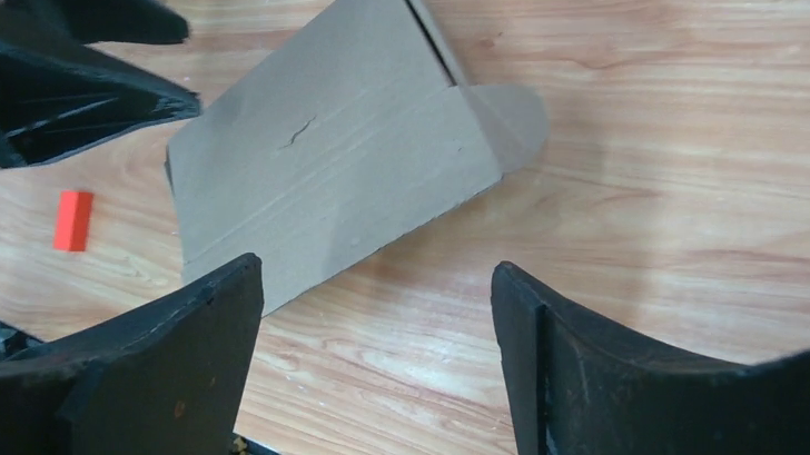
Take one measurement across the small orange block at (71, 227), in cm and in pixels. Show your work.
Actual size ≈ 5.0 cm
Endpoints: (68, 251), (77, 191)
Size in the image = √((77 − 68)² + (251 − 191)²) = 61 px
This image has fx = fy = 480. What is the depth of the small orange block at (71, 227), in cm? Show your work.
Depth = focal length × actual size ÷ size in the image = 480 × 5.0 ÷ 61 = 39.3 cm
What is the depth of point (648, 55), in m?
0.227
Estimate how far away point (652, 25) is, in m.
0.228
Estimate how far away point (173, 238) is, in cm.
35.6
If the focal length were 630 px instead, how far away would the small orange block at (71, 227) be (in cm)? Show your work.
Depth = focal length × actual size ÷ size in the image = 630 × 5.0 ÷ 61 = 51.6 cm
